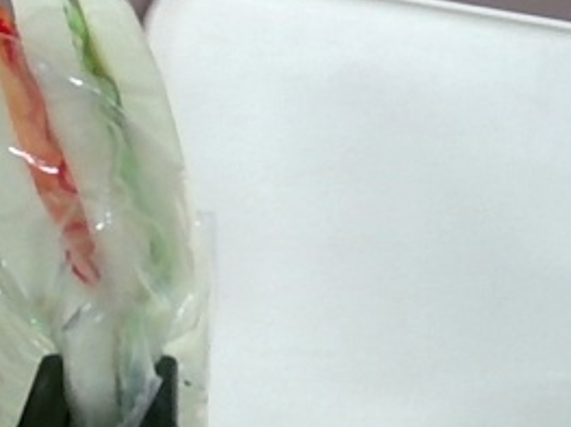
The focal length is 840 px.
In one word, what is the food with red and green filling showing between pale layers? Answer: Sandwich
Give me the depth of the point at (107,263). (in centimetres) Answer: roughly 16.1 cm
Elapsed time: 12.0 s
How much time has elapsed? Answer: The elapsed time is 12.0 s.
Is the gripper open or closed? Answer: Its two fingers are apart, with clear plastic wrapping between them.
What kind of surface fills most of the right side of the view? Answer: A plain white tray-like surface
